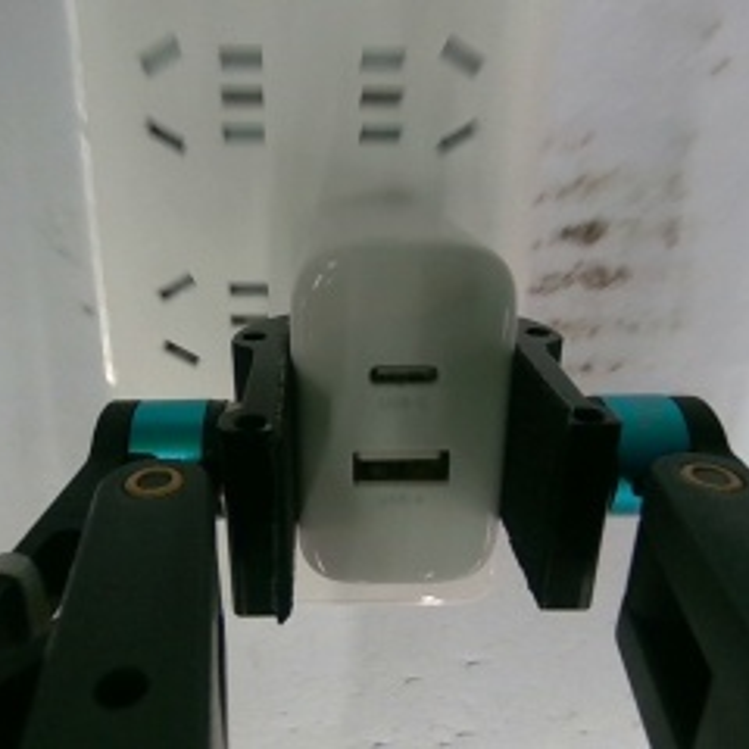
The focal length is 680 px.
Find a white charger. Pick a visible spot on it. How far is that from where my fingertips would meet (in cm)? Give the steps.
Where the fingertips would meet: pixel (377, 413), depth ≈ 11.2 cm
White charger: pixel (404, 310), depth ≈ 9.5 cm
Ahead = object depth - fingertip depth = 9.5 - 11.2 = -1.7 cm
Right of the fingertips ≈ 0.2 cm
Down from the fingertips ≈ -1.5 cm
Total distance = sqrt(ahead^2 + right^2 + down^2) = sqrt((-1.7)^2 + 0.2^2 + (-1.5)^2) = 2.3 cm
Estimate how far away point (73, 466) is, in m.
0.179
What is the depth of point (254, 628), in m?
0.198
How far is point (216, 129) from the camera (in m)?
0.124
